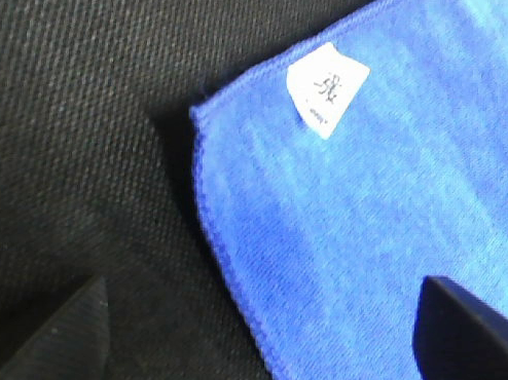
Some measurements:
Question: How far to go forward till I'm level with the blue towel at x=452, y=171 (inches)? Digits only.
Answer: 3.9

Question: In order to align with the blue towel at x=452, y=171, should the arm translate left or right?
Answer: right

